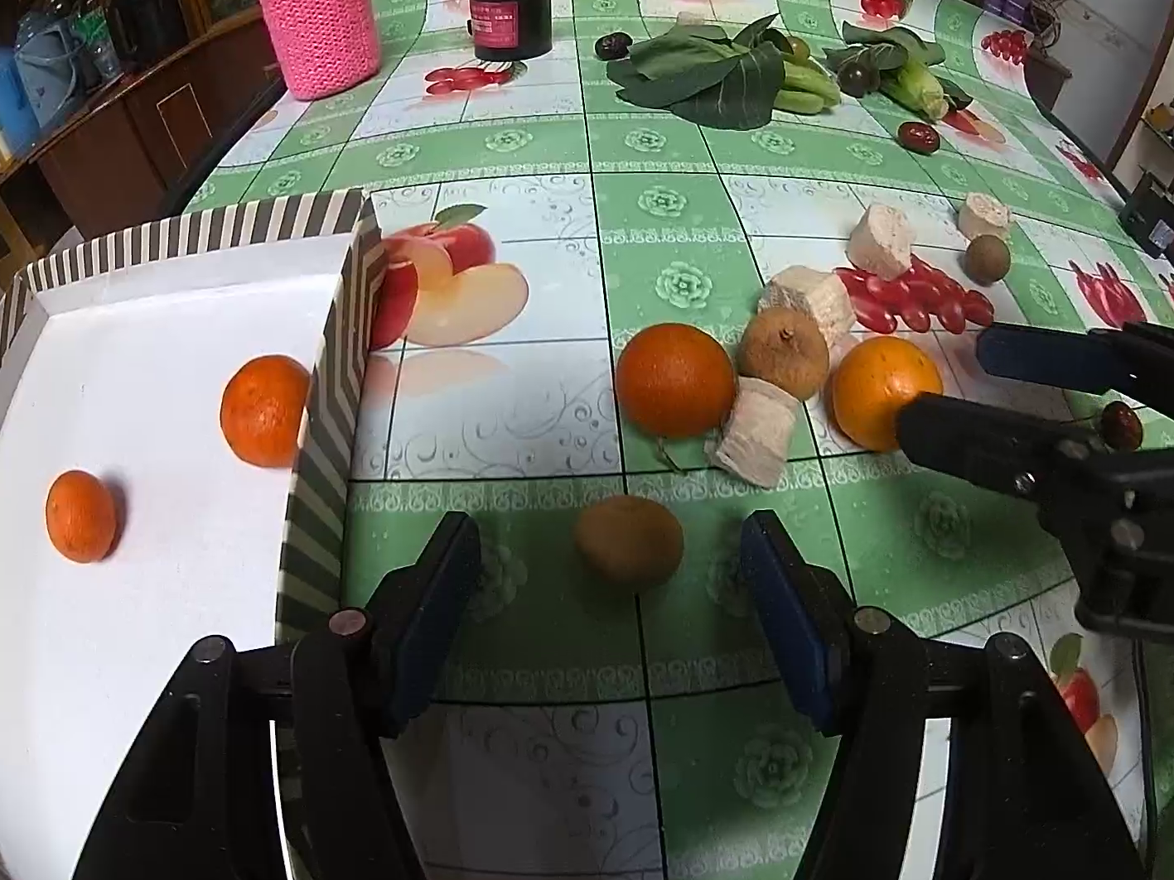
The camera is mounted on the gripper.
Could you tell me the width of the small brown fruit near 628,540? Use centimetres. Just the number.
2.5

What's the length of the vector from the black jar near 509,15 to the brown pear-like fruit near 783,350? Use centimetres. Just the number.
29.2

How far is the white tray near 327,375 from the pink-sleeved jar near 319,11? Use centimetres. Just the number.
29.0

